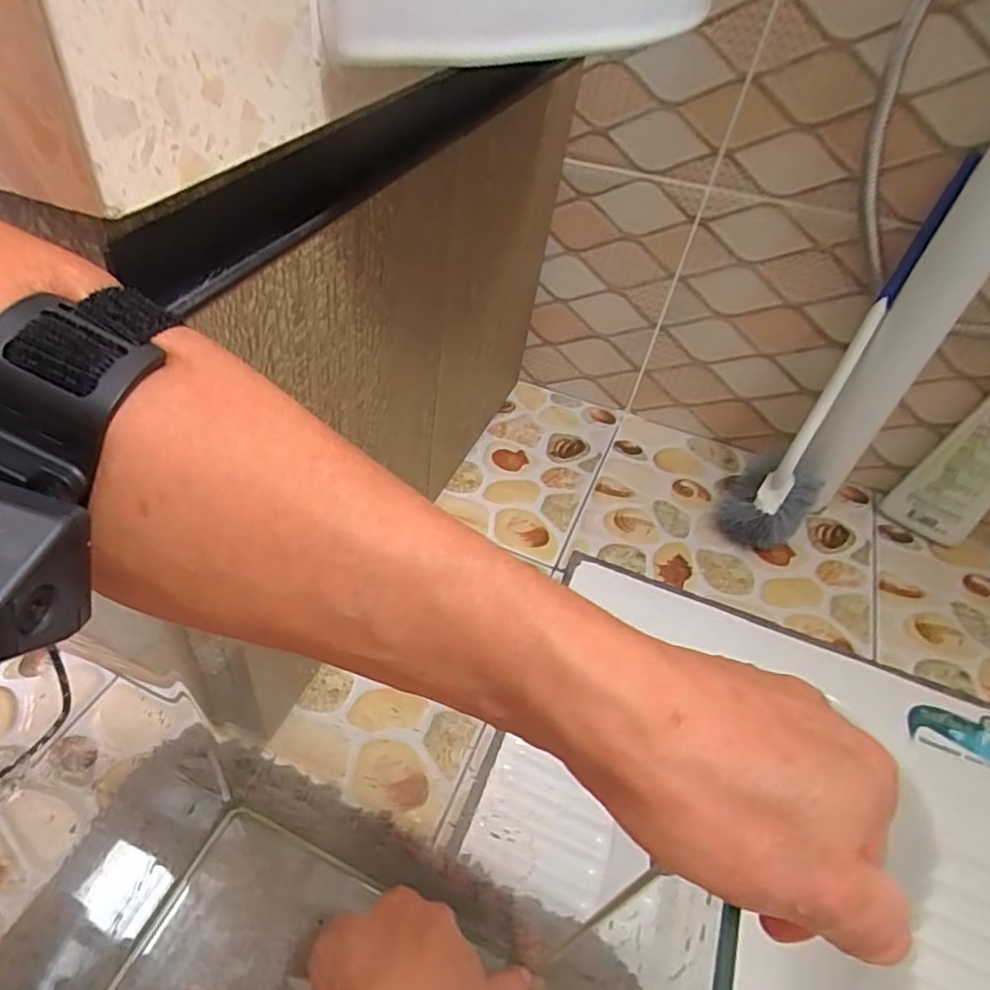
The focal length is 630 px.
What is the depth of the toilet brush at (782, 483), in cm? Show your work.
Edge pixels: (983, 153), (714, 523)
Physical span across the line of sight ~ 44.1 cm
Apparent span = sqrt((983 - 714)**2 + (523 - 153)**2) = 457 px
Depth = focal length * physical span / apparent span = 630 * 44.1 / 457 = 60.8 cm
